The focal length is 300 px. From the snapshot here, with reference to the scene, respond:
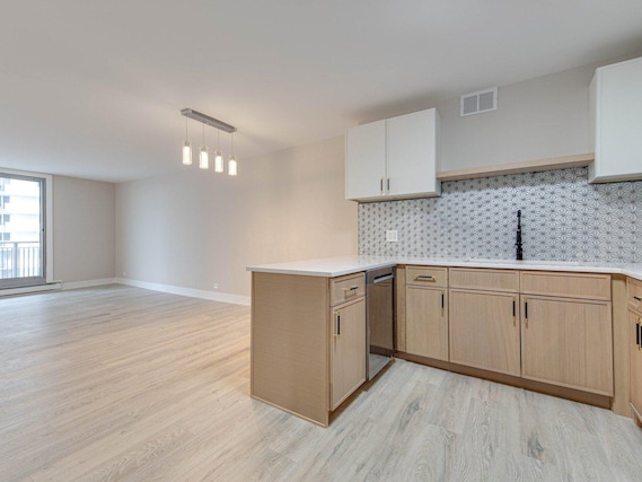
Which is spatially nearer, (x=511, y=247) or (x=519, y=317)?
(x=519, y=317)

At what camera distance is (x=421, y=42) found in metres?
2.16

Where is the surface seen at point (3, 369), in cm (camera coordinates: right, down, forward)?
(-270, 109, 246)

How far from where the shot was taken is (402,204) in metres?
3.30

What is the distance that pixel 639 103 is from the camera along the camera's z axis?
2.13 metres

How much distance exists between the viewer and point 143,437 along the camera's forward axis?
5.47 feet

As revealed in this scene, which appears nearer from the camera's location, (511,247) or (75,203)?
(511,247)

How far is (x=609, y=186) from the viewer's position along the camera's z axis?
243 cm

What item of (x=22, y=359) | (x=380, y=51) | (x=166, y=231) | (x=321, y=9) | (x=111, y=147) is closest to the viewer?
(x=321, y=9)

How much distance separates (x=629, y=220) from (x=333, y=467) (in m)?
2.72

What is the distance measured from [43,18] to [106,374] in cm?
254

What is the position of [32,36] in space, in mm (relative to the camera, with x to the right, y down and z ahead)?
(-1938, -1368, 1950)

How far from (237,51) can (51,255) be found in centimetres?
668

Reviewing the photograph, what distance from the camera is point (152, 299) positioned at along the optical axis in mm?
5371

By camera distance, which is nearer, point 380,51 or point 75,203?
point 380,51

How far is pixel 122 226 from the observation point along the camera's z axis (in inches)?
279

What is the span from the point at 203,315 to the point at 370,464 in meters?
3.40

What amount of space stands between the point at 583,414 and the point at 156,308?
16.6ft

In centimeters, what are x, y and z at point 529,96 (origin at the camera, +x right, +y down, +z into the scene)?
(180, -125, 270)

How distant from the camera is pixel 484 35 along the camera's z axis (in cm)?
210

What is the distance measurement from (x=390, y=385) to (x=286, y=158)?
3.35 m

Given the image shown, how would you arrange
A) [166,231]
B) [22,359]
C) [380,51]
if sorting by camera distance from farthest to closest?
[166,231] → [22,359] → [380,51]

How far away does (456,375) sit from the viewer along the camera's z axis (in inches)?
99.2
